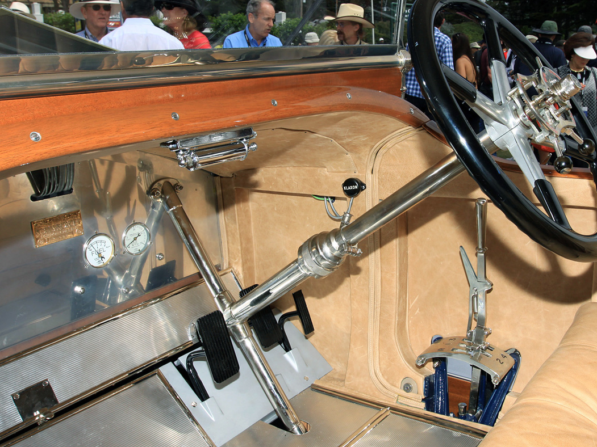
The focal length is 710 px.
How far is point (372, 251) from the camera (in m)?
1.552
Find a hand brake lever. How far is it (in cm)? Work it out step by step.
Location: (478, 277)
Edge pixels: (476, 345), (480, 199)
Span in the image = √((480 - 476)² + (345 - 199)²) = 146 px
True span ≈ 29.4 cm
Distance from the camera = focal length × true span / span in the image = 710 × 29.4 / 146 = 143.0 cm
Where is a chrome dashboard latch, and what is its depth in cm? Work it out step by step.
Location: (213, 148)
Edge pixels: (161, 146), (256, 143)
Span in the image = √((256 - 161)² + (146 - 143)²) = 95 px
True span ≈ 14.9 cm
Distance from the camera = focal length × true span / span in the image = 710 × 14.9 / 95 = 111.4 cm
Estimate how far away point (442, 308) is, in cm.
156.1
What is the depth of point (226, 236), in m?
1.727
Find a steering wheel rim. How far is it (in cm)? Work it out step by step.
Location: (479, 155)
Edge pixels: (416, 1), (594, 260)
Span in the image = √((594 - 416)² + (260 - 1)²) = 314 px
True span ≈ 43.5 cm
Distance from the camera = focal length × true span / span in the image = 710 × 43.5 / 314 = 98.4 cm
